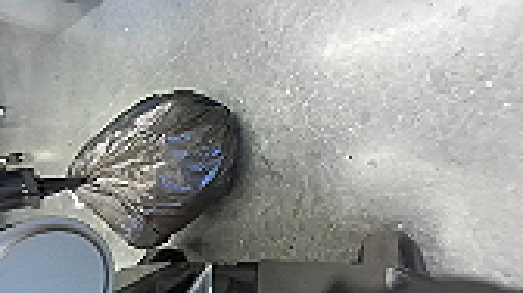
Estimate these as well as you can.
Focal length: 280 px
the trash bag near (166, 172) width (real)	31.9 cm
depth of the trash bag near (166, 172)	53.0 cm
